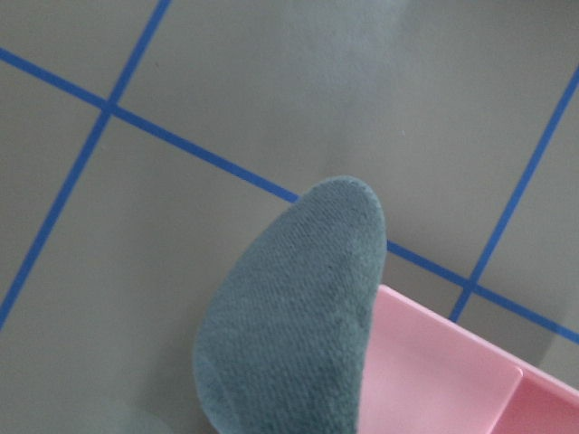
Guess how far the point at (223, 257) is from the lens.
41.4 cm
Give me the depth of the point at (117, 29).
39.4 cm
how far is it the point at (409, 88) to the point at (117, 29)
28.8 cm
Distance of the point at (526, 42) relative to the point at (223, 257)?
37.8 cm
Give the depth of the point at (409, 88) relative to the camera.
41.9 cm
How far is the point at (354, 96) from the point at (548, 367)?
35.5 cm
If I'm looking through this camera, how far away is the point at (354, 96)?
41.5 cm
